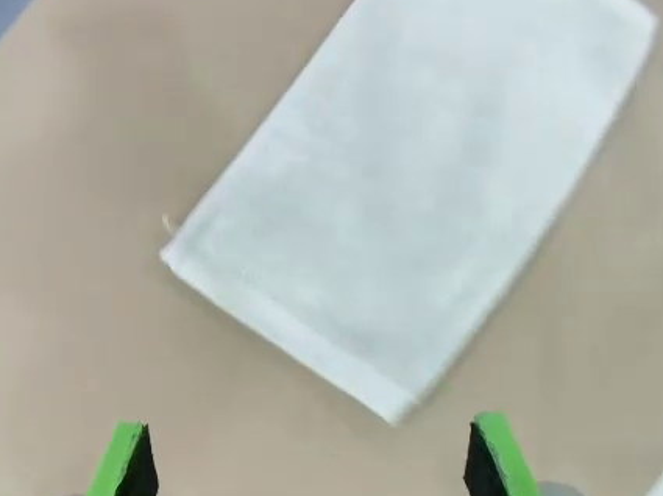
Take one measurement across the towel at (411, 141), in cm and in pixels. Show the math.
Real size ≈ 18.7 cm
Opposite edges: (308, 64), (539, 237)
Size in the image = √((539 - 308)² + (237 - 64)²) = 289 px
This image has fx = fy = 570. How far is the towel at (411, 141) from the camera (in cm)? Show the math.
Distance = focal length · real size / size in the image = 570 · 18.7 / 289 = 36.9 cm
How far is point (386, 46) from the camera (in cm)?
34.2
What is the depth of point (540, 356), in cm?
35.7
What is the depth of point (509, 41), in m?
0.343
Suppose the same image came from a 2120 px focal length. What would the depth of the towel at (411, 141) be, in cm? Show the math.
Distance = focal length · real size / size in the image = 2120 · 18.7 / 289 = 137.2 cm
